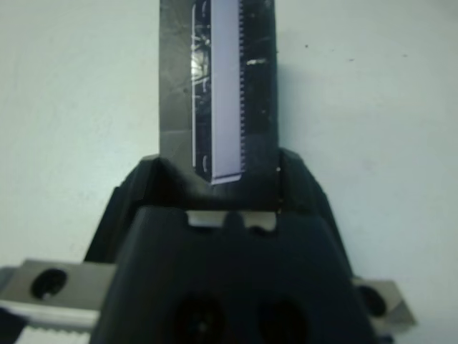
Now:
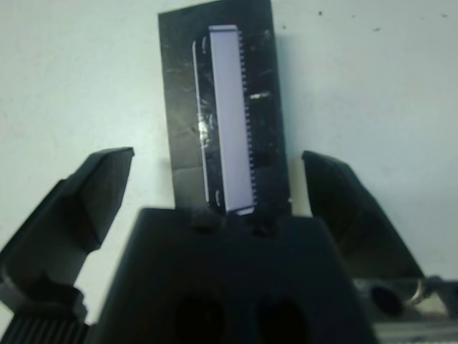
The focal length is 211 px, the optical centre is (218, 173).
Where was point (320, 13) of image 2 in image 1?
[306, 46]
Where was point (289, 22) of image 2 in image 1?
[282, 49]
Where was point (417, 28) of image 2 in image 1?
[384, 61]
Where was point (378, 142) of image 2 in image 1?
[359, 139]
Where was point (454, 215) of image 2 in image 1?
[441, 211]
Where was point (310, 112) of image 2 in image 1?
[297, 111]
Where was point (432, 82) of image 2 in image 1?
[401, 97]
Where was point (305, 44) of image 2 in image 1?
[295, 63]
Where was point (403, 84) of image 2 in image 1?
[376, 97]
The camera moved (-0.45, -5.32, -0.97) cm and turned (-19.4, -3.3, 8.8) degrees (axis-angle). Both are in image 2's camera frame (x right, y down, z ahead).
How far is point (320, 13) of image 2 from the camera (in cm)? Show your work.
Match in image 1: (306, 46)
Lens distortion: small
With the camera's turn undone = (306, 46) rotated by (19.4, 3.3, -8.8) degrees = (321, -110)
Disparity in y = -110 - 13 = -123 px
Pixels from centre = -110 - 173 = -283 px
Depth = (focal length * move down - pixels from centre * move ahead) / disparity = (211 * (-5.32) - (-283) * (-0.97)) / (-123) = (-1122.52 - 274.51) / (-123) = -1397.03 / (-123) = 11.4 cm
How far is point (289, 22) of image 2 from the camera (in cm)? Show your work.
Match in image 1: (282, 49)
Lens distortion: small
With the camera's turn undone = (282, 49) rotated by (19.4, 3.3, -8.8) degrees = (287, -96)
Disparity in y = -96 - 22 = -118 px
Pixels from centre = -96 - 173 = -269 px
Depth = (focal length * move down - pixels from centre * move ahead) / disparity = (211 * (-5.32) - (-269) * (-0.97)) / (-118) = (-1122.52 - 260.93) / (-118) = -1383.45 / (-118) = 11.7 cm
